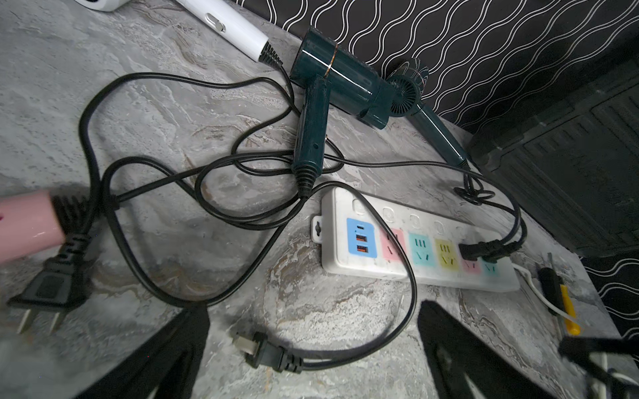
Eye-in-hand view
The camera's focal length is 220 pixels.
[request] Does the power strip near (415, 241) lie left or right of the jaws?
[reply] Right.
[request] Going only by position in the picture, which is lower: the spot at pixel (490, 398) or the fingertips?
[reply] The spot at pixel (490, 398).
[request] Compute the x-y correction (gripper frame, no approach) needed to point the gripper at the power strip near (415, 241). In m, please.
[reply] Right 0.114 m, down 0.078 m.
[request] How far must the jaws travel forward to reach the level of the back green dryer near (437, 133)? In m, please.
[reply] 0.332 m.
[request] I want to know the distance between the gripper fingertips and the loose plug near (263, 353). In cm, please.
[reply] 8.2 cm.
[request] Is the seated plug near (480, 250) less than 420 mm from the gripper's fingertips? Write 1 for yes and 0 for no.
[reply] 1
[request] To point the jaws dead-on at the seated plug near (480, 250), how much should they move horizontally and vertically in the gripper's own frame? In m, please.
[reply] Right 0.207 m, down 0.103 m.
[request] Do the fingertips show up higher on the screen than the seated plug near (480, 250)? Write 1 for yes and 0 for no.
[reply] 0.
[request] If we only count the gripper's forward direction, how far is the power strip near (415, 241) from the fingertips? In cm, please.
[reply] 13.9 cm.
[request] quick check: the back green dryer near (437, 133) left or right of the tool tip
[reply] Right.
